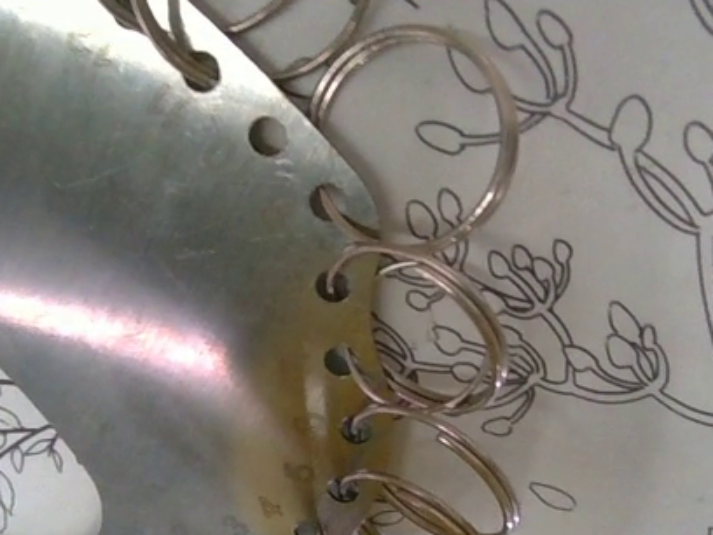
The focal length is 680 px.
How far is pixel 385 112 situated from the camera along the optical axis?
7.7cm

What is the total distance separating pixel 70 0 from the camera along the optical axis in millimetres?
73

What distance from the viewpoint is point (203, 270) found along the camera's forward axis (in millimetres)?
82

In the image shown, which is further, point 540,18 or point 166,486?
point 166,486

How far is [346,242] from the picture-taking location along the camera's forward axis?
0.263 ft

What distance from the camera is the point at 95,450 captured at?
93 millimetres

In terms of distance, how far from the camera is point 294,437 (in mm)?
89

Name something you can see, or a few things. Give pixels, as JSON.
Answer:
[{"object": "flat metal keyring", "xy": [11, 222]}]

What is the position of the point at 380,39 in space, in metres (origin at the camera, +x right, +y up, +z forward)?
(0.002, 0.024, 0.074)

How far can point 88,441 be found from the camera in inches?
3.64

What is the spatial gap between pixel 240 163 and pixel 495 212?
2.9 centimetres

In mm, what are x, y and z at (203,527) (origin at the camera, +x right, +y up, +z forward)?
(-22, -38, 96)

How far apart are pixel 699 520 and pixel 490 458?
0.097 ft

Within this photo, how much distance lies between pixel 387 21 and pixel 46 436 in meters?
0.07

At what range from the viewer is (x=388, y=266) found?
0.08 m
